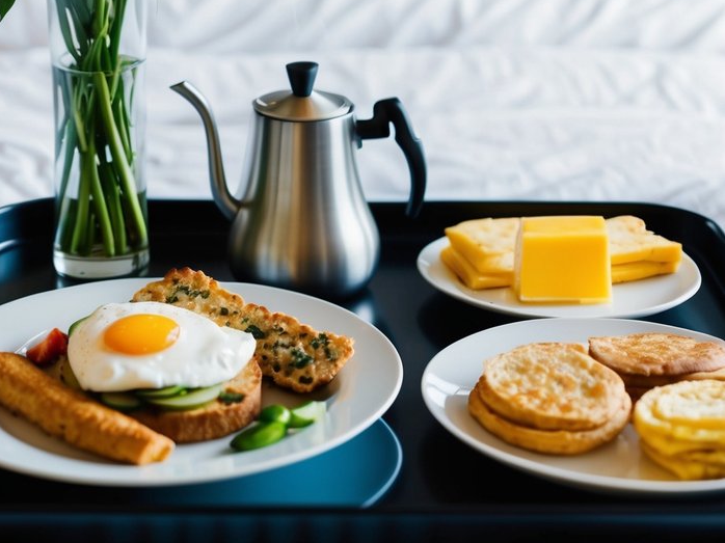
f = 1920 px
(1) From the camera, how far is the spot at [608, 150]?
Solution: About 156.0 cm.
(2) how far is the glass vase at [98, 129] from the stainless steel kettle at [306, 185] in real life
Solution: About 14.6 cm.
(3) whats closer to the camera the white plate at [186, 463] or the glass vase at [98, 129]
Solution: The white plate.
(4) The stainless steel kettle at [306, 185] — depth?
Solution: About 119.9 cm.
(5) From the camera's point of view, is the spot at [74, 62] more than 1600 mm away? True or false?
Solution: False.
